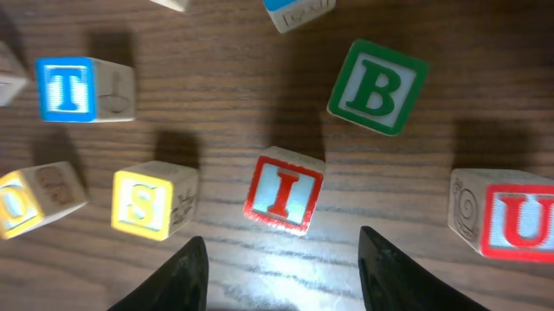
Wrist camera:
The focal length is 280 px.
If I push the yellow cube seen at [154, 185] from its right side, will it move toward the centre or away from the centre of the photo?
away from the centre
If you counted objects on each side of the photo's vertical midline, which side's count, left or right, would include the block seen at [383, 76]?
right
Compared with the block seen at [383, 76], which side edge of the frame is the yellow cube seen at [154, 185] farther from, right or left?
right
